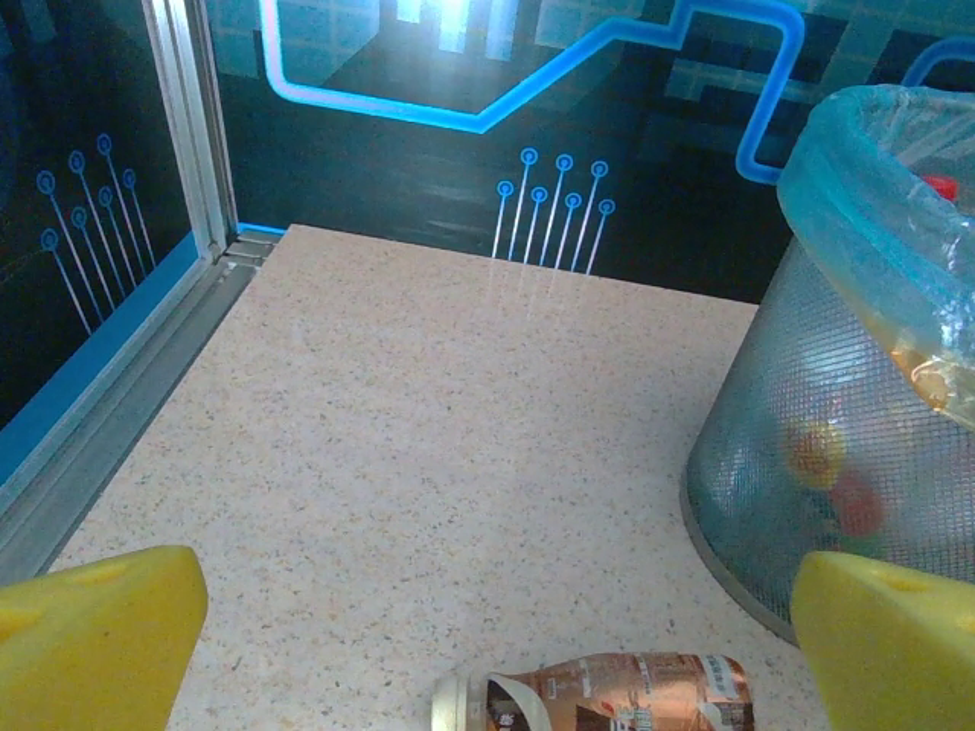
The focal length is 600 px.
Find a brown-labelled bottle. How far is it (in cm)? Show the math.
Pixel: (626, 695)
Edges: (433, 691), (750, 691)
Apparent span = 750 - 433 = 317 px
Actual span ≈ 16.4 cm
Distance = focal length × actual span / apparent span = 600 × 16.4 / 317 = 31.0 cm
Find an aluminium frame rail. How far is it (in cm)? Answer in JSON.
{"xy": [191, 136], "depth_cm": 59.2}
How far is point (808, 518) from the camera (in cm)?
33.3
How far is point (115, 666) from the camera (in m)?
0.07
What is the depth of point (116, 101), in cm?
50.0
